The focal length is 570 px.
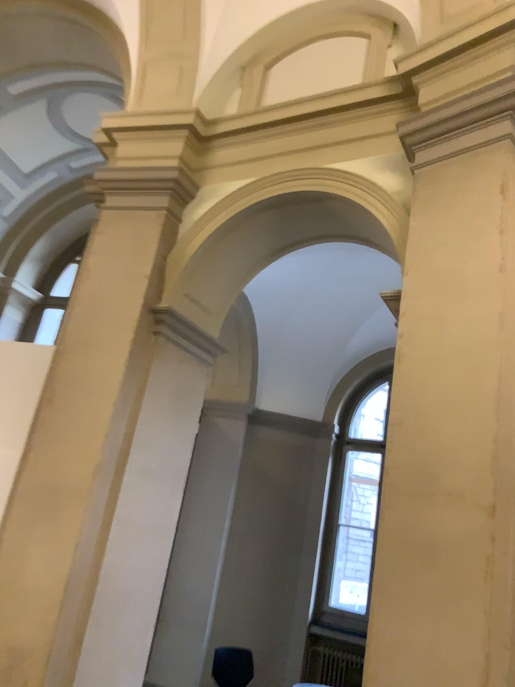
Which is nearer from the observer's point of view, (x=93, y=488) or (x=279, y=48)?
(x=93, y=488)

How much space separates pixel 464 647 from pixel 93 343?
2.87 m

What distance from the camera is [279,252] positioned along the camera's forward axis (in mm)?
4645

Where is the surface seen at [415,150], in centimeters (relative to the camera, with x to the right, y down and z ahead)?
(92, -112, 336)

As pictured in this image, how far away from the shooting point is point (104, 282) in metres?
4.18

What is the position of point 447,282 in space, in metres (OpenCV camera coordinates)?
(0.96, -0.30, 2.92)

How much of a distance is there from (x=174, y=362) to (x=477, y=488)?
2.53 m

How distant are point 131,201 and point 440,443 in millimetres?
2927

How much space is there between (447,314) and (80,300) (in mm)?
2607

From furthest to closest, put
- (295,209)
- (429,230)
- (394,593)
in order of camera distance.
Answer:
(295,209)
(429,230)
(394,593)

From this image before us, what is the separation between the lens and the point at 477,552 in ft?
7.74

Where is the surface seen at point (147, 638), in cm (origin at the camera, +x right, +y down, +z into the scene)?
(-77, 206, 398)

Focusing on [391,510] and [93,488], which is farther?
[93,488]

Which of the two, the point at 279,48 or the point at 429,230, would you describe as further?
the point at 279,48

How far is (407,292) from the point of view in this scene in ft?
10.1

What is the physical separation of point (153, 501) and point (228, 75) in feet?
11.3

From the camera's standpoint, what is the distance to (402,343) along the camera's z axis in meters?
3.01

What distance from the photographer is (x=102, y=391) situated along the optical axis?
3.85 m

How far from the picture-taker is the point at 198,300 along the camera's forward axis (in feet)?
14.9

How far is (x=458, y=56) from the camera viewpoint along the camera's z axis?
133 inches

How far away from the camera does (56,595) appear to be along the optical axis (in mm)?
3418

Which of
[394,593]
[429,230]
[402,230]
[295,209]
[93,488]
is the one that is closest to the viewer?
[394,593]

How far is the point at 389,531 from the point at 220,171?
9.57 feet
